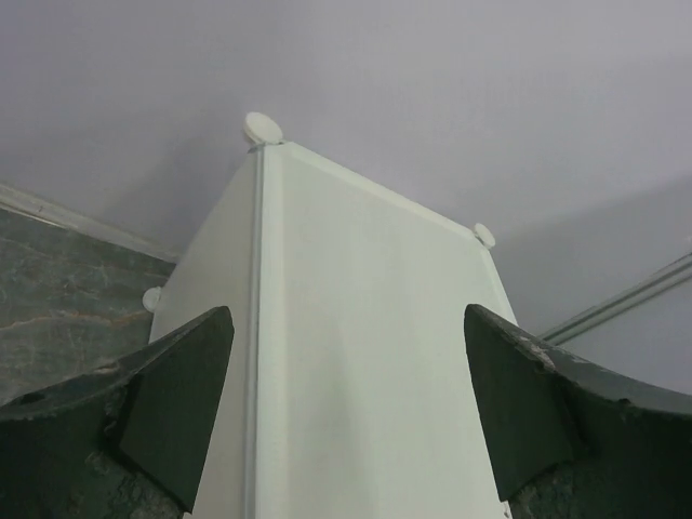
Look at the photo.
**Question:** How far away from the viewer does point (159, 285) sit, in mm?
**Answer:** ~574 mm

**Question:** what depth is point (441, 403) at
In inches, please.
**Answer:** ~12.4 in

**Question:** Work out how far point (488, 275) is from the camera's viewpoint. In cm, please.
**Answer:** ~47.6 cm

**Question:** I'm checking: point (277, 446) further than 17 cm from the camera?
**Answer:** yes

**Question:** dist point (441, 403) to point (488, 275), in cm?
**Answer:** ~20.4 cm

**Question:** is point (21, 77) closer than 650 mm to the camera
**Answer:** yes

